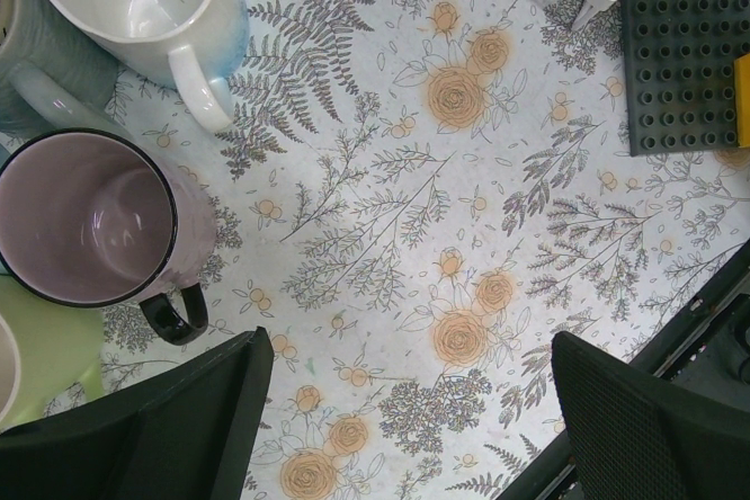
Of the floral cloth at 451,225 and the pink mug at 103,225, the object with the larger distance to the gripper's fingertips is the pink mug.
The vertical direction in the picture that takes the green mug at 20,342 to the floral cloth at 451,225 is up.
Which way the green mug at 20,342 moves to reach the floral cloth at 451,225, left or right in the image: right.
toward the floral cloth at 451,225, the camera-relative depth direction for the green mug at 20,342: farther
